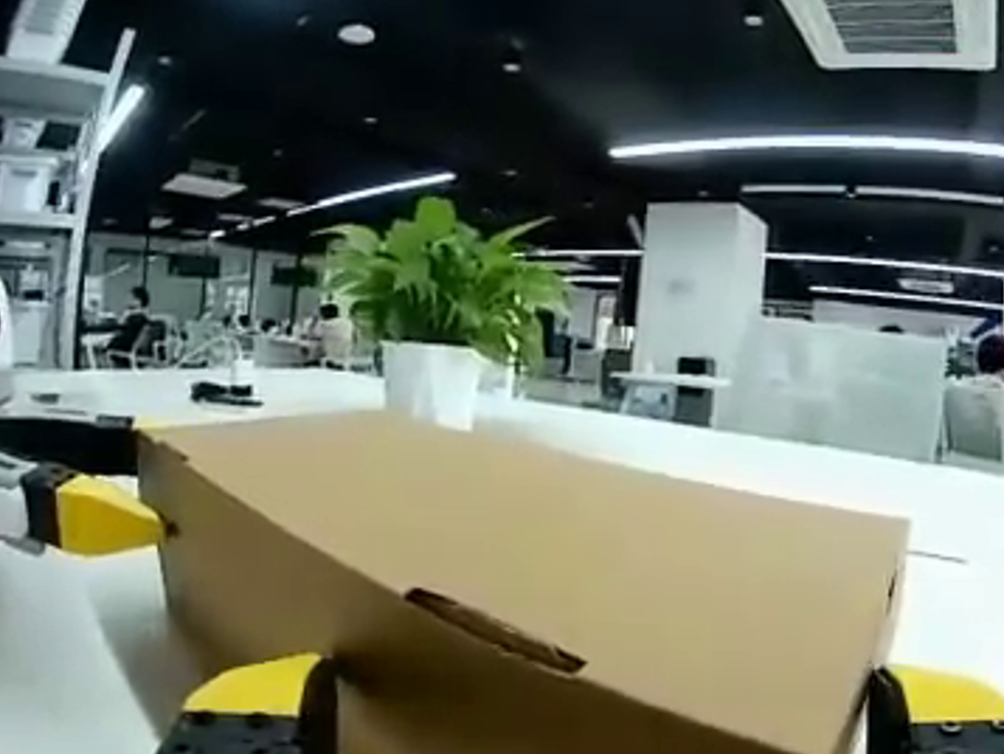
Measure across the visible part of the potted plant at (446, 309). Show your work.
Actual span: about 27.7 cm
Edges: (374, 337), (553, 268)
Span in pixels = sqrt((553 - 374)^2 + (337 - 268)^2) = 192 px
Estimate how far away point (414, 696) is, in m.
0.105
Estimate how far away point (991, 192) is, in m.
3.926
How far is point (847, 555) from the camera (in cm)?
14.0
